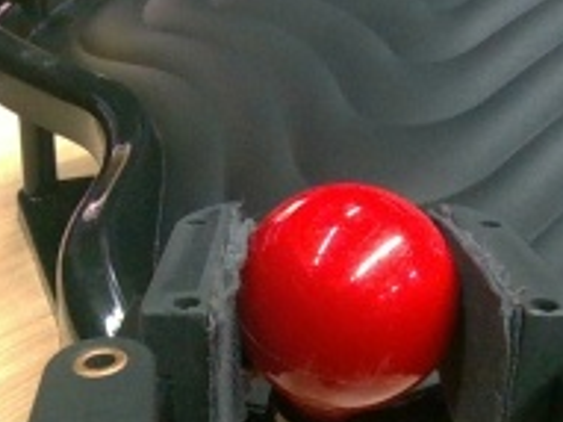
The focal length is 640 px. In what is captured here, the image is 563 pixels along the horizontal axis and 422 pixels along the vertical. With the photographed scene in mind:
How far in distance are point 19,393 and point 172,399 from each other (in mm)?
188

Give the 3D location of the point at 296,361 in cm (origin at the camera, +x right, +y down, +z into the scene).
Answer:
(0.2, 1.9, 8.2)

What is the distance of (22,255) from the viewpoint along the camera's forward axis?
303 mm

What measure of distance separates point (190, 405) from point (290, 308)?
18mm

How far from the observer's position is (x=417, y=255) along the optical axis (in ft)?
0.28

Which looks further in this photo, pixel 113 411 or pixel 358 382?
pixel 358 382

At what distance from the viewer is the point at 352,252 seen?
84 mm

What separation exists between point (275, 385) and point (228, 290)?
17mm

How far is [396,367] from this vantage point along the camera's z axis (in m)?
0.08

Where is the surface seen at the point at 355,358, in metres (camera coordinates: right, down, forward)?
(0.009, 0.019, 0.080)

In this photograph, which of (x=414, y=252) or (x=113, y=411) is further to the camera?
(x=414, y=252)

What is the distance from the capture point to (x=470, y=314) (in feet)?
0.28

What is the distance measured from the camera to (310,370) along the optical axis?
8.1cm

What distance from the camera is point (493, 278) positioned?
0.08m

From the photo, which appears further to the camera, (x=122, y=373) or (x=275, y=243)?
(x=275, y=243)

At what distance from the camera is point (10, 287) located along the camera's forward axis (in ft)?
0.93

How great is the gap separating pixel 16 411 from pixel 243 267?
0.17 meters

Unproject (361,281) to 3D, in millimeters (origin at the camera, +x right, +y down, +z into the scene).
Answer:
(10, 9, 81)

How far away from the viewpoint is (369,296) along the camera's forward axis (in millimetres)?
81

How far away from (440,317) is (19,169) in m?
0.34
